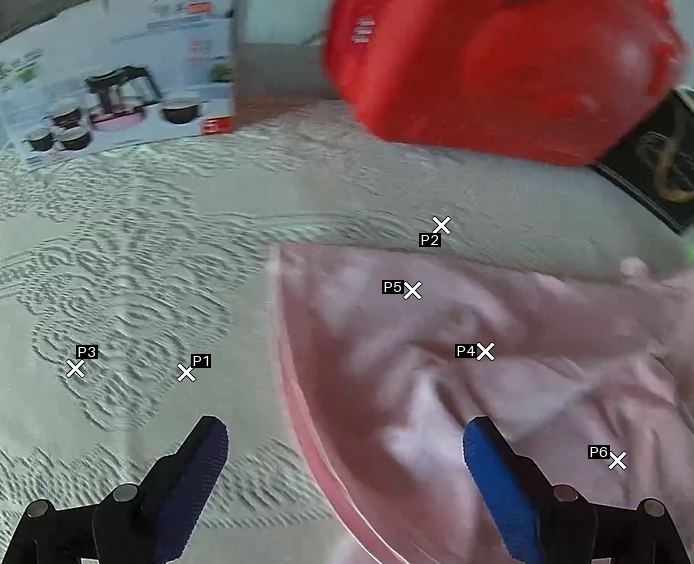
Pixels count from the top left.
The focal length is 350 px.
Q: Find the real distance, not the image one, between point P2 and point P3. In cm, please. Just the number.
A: 24.9
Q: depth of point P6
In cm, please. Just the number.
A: 17.3
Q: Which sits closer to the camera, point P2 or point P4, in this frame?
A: point P4
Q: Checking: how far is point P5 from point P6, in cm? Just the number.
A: 20.2
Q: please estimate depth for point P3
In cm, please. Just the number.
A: 14.5
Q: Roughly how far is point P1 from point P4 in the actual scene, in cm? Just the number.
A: 17.1
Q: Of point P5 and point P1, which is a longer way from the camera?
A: point P5
